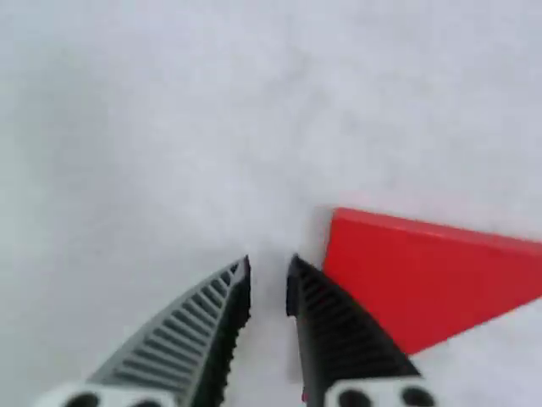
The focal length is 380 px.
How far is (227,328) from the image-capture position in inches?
3.85

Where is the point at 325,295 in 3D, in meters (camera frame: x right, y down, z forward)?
(0.015, 0.026, 0.107)

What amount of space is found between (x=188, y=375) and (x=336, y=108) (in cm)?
7.7

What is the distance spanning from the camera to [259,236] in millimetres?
124

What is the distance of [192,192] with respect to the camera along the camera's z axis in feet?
0.410

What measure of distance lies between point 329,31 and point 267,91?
0.023 meters

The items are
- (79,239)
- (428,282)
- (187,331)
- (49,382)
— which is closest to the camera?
(187,331)

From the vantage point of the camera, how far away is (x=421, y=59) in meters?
0.101

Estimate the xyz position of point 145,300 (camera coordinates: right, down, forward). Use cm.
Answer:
(-4.6, 3.5, 14.1)

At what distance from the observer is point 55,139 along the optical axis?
0.126 m

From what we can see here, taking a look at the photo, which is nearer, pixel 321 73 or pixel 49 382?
pixel 321 73

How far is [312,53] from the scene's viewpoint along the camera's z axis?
105mm

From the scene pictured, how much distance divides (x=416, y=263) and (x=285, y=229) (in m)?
0.040

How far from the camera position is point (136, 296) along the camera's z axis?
141 mm

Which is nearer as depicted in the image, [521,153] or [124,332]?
[521,153]

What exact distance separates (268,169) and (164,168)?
34 mm

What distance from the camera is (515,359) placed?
125mm

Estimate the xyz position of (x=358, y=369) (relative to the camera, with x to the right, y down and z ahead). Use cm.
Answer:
(1.9, 3.6, 8.3)

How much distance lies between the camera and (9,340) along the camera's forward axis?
0.162 metres

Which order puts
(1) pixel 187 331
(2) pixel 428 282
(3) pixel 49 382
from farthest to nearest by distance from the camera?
(3) pixel 49 382
(2) pixel 428 282
(1) pixel 187 331

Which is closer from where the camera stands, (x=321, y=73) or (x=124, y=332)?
(x=321, y=73)

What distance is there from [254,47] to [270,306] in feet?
0.271

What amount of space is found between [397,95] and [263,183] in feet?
0.149
